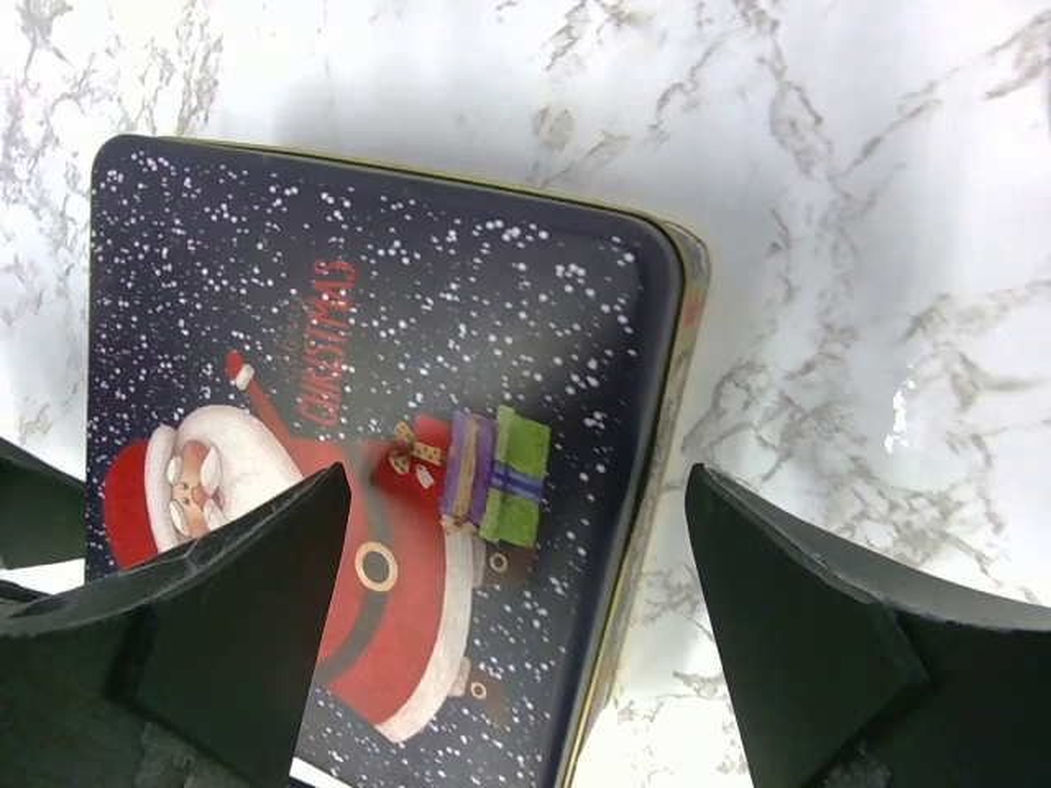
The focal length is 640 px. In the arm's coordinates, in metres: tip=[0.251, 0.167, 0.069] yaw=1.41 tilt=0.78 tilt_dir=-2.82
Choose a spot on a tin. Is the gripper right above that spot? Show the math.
Tin: pixel (468, 343)
Going straight down, the gripper lands at: (514, 485)
Gap right in the image ≈ -0.006 m
Gap up in the image ≈ 0.033 m
Image right, in the arm's axes = (cos(yaw), sin(yaw)) = (cos(1.41), sin(1.41)) = (0.160, 0.987)
Image up, in the arm's axes = (-sin(yaw), cos(yaw)) = (-0.987, 0.160)
Move = gap right × image right + gap up × image up = -0.006 × (0.160, 0.987) + 0.033 × (-0.987, 0.160) = (-0.034, -0.001) m
Target = tip + move = (0.251, 0.167) + (-0.034, -0.001) = (0.217, 0.166) m
Length of the move = √((-0.034)² + (-0.001)²) = 0.034 m
Lined up (within 0.02 m)? 0.034 ≥ 0.02, so no
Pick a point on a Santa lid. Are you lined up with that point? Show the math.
Santa lid: pixel (137, 491)
Going straight down, the gripper lands at: (514, 485)
Gap right in the image ≈ -0.113 m
Gap up in the image ≈ -0.012 m
Image right, in the arm's axes = (cos(yaw), sin(yaw)) = (cos(1.41), sin(1.41)) = (0.160, 0.987)
Image up, in the arm's axes = (-sin(yaw), cos(yaw)) = (-0.987, 0.160)
Move = gap right × image right + gap up × image up = -0.113 × (0.160, 0.987) + (-0.012) × (-0.987, 0.160) = (-0.006, -0.113) m
Target = tip + move = (0.251, 0.167) + (-0.006, -0.113) = (0.245, 0.054) m
Length of the move = √((-0.006)² + (-0.113)²) = 0.113 m
Lined up (within 0.02 m)? 0.113 ≥ 0.02, so no
